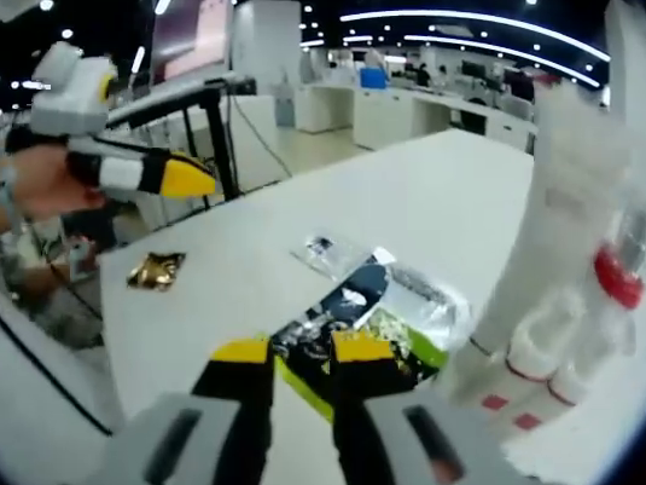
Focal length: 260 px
the spot at pixel (308, 74) distance from lens: 317 cm
the spot at pixel (327, 290) camera distance: 24 cm
distance camera to the spot at pixel (289, 69): 334 cm
the spot at pixel (459, 76) to the spot at pixel (141, 347) straight line: 562 cm
camera-to-spot at pixel (406, 18) distance: 360 cm
range to the spot at pixel (459, 76): 366 cm
the spot at pixel (313, 221) depth (from camera): 33 cm
camera-to-spot at pixel (141, 347) distance: 17 cm
